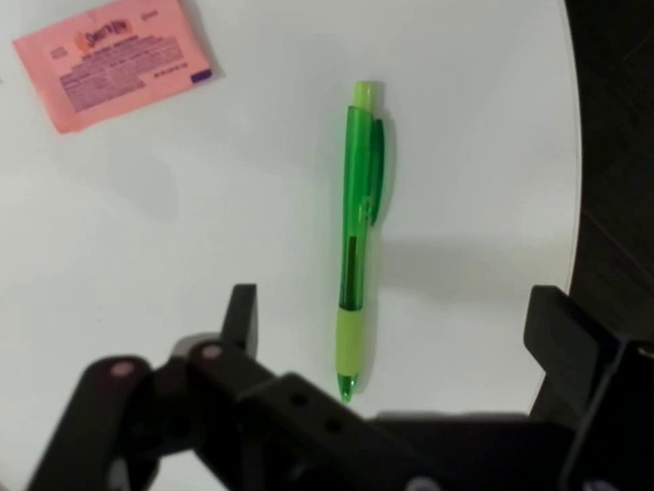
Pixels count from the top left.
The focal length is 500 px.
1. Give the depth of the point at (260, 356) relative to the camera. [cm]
Maybe 22.3 centimeters.
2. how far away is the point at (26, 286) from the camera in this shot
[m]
Close to 0.203 meters.
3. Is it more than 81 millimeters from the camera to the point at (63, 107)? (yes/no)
Yes
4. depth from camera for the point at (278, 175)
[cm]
Roughly 19.3 centimeters from the viewpoint.
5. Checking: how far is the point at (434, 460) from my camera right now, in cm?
The depth is 7.9 centimeters.
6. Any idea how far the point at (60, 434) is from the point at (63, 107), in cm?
Close to 13.2 centimeters.
